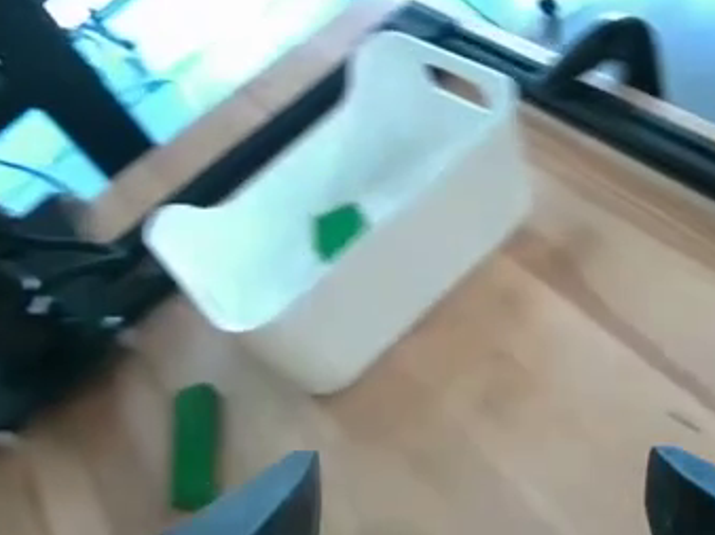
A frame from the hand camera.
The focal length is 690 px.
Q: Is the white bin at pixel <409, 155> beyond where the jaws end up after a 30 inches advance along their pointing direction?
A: no
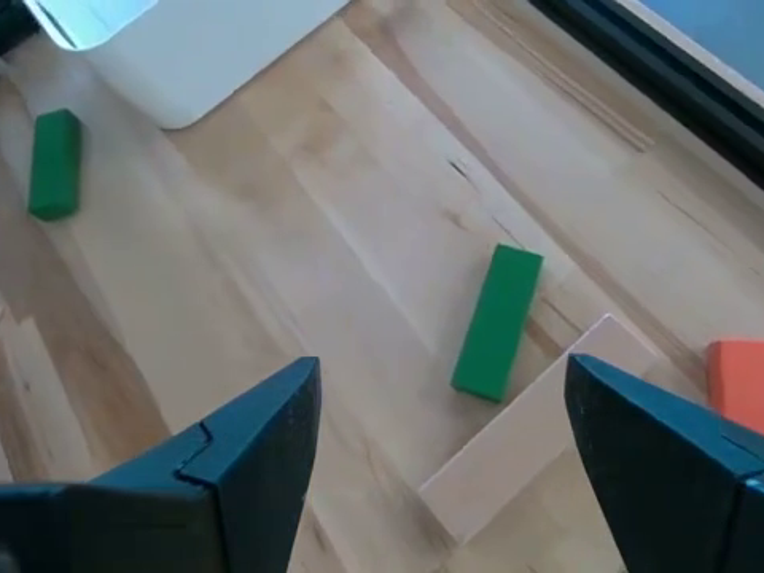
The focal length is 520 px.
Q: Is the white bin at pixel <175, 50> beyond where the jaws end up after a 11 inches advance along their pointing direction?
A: no
